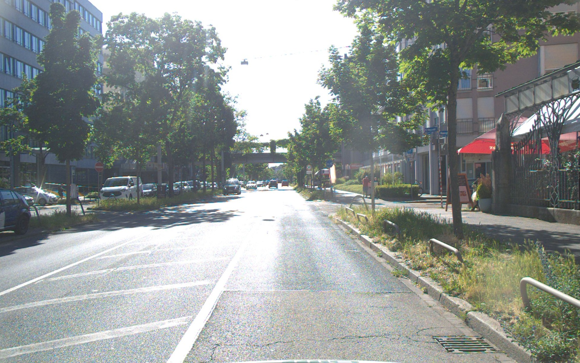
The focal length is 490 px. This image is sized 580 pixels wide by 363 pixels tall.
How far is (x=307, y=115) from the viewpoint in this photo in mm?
40505

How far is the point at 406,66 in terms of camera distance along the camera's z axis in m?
9.20

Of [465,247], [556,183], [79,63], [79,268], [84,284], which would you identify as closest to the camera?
[84,284]

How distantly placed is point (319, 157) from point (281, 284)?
33613 millimetres

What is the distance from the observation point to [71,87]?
19153mm

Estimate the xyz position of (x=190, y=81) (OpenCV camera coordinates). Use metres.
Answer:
(-7.73, -6.87, 36.29)

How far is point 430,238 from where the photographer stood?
9504 millimetres

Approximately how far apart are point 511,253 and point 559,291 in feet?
10.0

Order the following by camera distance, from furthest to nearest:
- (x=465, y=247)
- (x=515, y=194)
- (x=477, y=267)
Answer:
(x=515, y=194)
(x=465, y=247)
(x=477, y=267)

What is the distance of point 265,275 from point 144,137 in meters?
24.2

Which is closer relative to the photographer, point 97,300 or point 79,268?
point 97,300

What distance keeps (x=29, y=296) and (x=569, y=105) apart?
45.5 feet

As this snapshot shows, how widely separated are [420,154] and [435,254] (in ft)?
114

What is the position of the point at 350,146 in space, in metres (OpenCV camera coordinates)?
(1.93, -1.06, 16.97)

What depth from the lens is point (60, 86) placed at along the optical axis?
62.6 feet

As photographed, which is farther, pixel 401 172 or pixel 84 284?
pixel 401 172

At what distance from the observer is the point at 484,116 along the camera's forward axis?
3304cm

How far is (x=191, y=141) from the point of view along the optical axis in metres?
44.3

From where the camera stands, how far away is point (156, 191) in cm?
3527

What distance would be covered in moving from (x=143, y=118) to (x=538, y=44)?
27915 mm

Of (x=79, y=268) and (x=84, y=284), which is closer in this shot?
(x=84, y=284)

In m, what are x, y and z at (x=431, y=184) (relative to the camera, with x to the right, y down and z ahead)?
(10.56, 0.40, 37.62)

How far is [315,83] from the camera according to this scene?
17.2 meters
